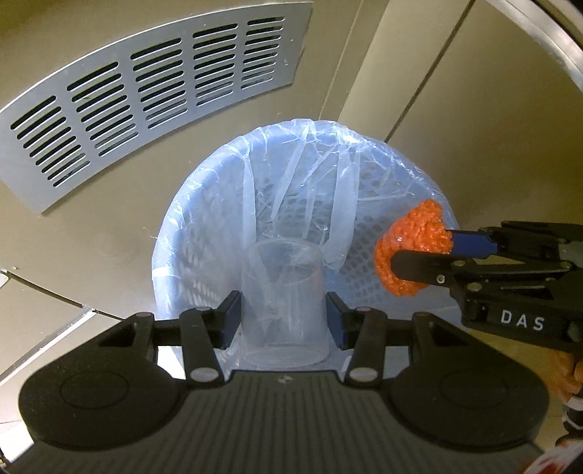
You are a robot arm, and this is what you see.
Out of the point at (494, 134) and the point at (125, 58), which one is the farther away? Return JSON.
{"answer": "point at (494, 134)"}
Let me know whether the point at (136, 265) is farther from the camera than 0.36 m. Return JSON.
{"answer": false}
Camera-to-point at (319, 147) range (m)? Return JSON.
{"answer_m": 0.231}
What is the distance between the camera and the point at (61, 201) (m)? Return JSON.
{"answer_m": 0.139}
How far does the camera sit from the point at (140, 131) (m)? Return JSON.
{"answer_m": 0.151}
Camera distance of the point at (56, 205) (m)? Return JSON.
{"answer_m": 0.136}
